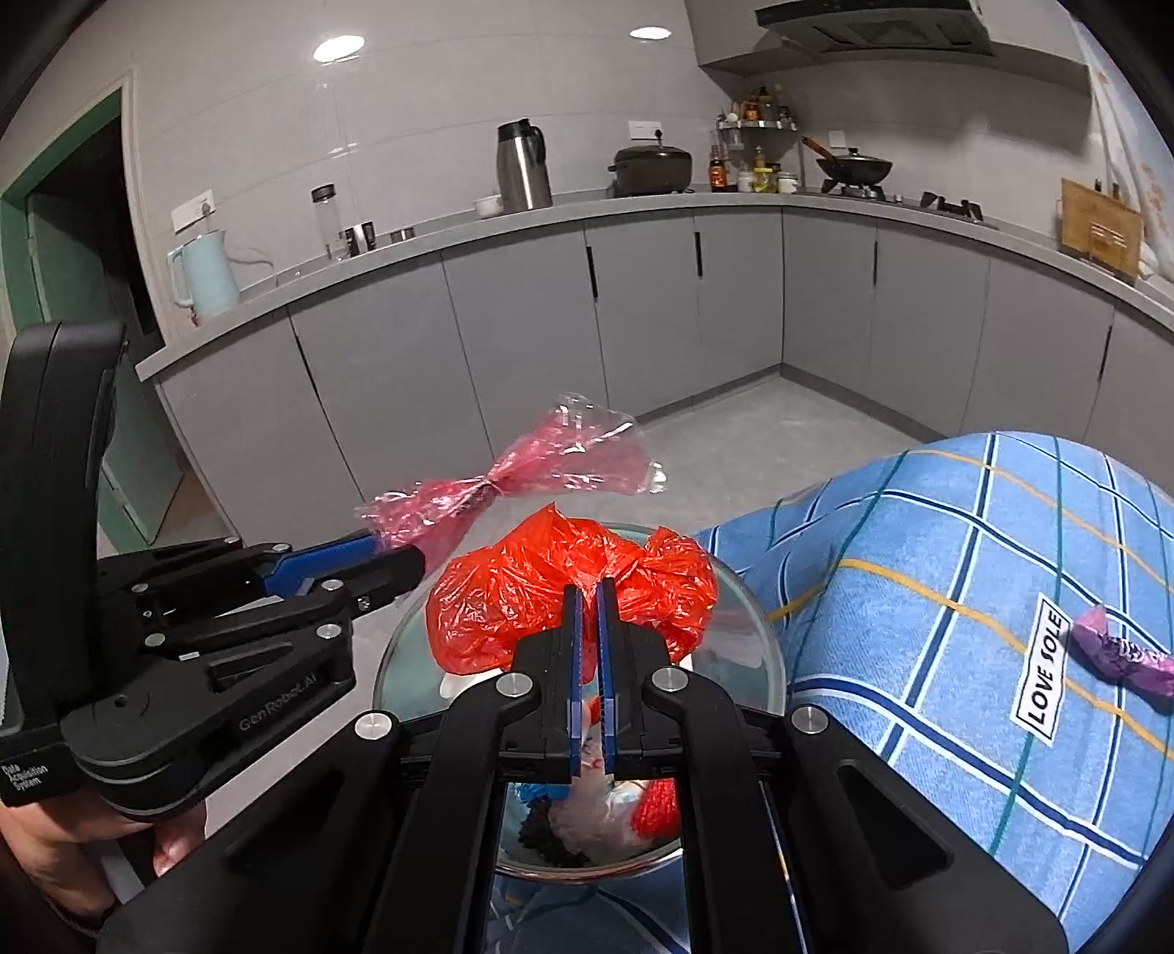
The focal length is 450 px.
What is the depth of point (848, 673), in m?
0.167
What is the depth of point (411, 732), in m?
0.071
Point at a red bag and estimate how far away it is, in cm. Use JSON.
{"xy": [499, 594], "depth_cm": 12.9}
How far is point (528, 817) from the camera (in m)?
0.259
